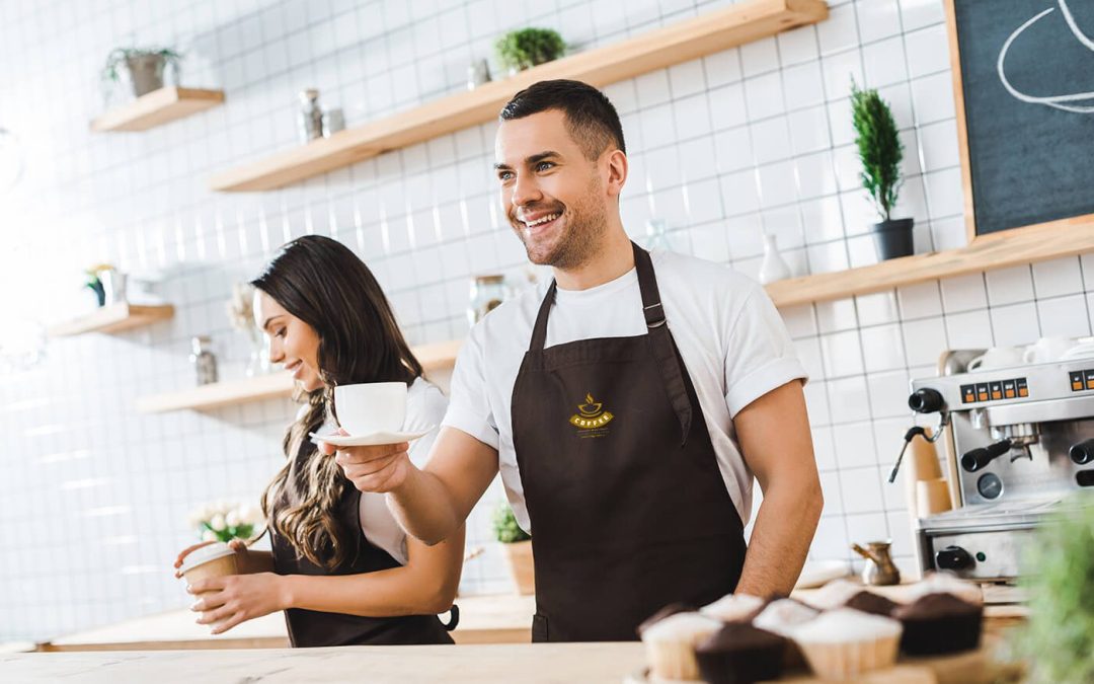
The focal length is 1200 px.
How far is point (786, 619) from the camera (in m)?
1.065
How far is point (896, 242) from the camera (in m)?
2.908
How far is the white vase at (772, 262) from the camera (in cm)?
309.2
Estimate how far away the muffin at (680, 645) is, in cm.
104.4
